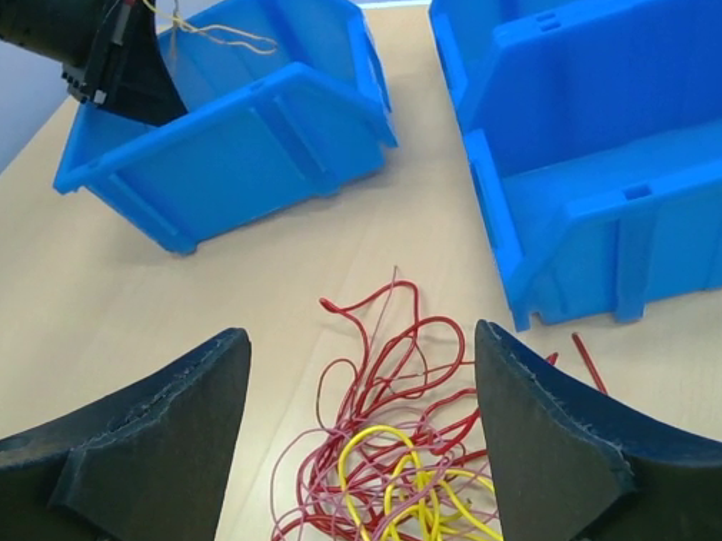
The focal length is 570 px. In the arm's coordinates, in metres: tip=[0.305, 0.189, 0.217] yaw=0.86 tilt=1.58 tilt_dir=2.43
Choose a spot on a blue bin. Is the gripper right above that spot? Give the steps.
Blue bin: at (286, 125)
Going straight down, the gripper lands at: (484, 527)
Offset right in the image ≈ -0.091 m
Offset up in the image ≈ 0.249 m
Image right, in the arm's axes = (cos(yaw), sin(yaw)) = (cos(0.86), sin(0.86)) = (0.652, 0.758)
Image up, in the arm's axes = (-sin(yaw), cos(yaw)) = (-0.758, 0.652)
Move = offset right × image right + offset up × image up = -0.091 × (0.652, 0.758) + 0.249 × (-0.758, 0.652) = (-0.248, 0.093) m
Goal = tip + move = (0.305, 0.189) + (-0.248, 0.093) = (0.057, 0.282) m
Length of the move = √((-0.248)² + 0.093²) = 0.265 m
Lined up (within 0.02 m)? 0.265 ≥ 0.02, so no
